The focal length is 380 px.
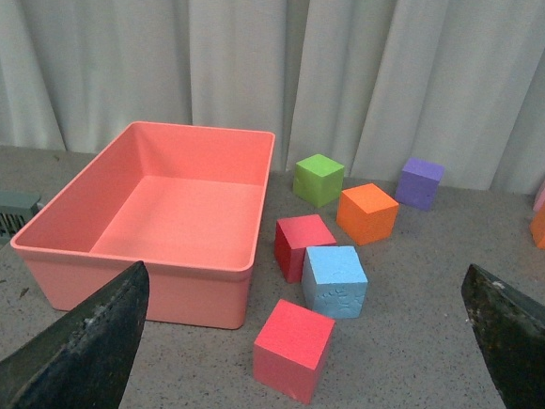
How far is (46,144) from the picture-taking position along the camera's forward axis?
751mm

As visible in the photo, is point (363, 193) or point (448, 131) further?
point (448, 131)

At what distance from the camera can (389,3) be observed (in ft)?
1.876

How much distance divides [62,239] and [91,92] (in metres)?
0.373

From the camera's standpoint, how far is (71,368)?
6.6cm

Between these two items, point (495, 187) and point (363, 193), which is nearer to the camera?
point (363, 193)

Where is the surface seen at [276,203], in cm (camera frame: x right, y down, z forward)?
(0.7, -0.2, 63.8)

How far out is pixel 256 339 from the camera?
339 millimetres

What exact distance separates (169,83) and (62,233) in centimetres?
34.4

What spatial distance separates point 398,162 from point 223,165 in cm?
31.9

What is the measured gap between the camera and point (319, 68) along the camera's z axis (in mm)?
608

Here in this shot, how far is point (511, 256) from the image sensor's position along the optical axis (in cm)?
55.6

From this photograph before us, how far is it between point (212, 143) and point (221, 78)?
113 millimetres

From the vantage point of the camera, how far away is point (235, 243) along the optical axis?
53.7 centimetres

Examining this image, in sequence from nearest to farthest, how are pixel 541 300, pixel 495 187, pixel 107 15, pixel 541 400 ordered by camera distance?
pixel 541 400 → pixel 541 300 → pixel 107 15 → pixel 495 187

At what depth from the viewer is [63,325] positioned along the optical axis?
0.236 feet

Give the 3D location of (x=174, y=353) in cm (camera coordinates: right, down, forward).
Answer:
(-10.1, 15.4, 38.3)

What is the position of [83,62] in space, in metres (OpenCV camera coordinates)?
(-0.340, -0.255, 0.667)

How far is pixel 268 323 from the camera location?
354mm

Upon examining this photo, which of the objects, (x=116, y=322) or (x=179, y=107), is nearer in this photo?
(x=116, y=322)

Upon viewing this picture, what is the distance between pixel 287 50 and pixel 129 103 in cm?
29.7

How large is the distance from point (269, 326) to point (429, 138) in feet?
1.608

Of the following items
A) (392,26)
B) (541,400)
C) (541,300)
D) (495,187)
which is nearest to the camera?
(541,400)
